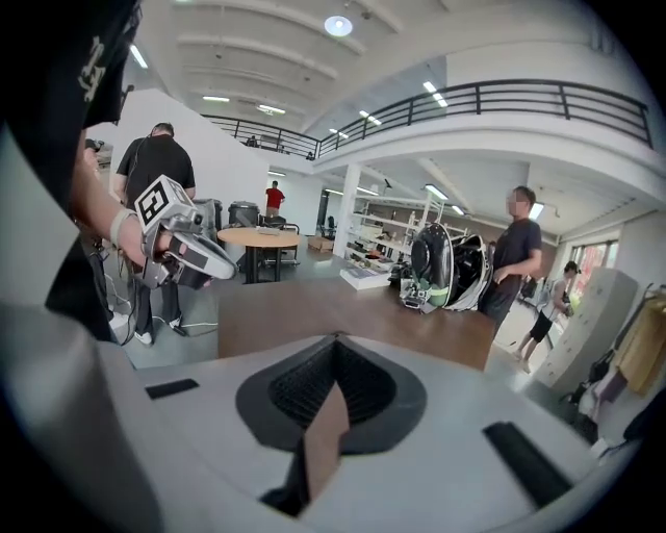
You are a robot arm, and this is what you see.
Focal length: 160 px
Between the point at (214, 274) and the point at (452, 181), the object deeper in the scene is the point at (452, 181).
The depth of the point at (326, 189) minus the depth of the point at (331, 273) comes out to 2.70 meters.
Compared with the point at (450, 286), the point at (205, 182) is farther from the lens by 1.77 meters.
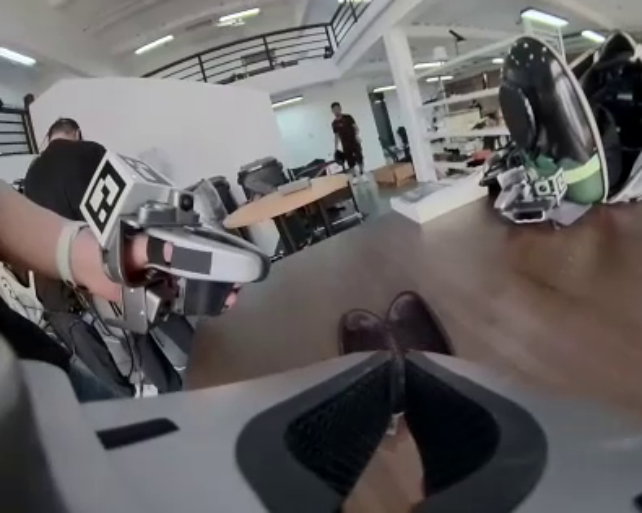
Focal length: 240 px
Between the point at (568, 208) and the point at (228, 107), the object deeper in the scene is the point at (228, 107).
The depth of the point at (215, 44) minus the depth of the point at (558, 275) comes out to 4.09 meters.
Compared with the point at (307, 278), the point at (350, 72) is farther from the lens by 3.87 meters.
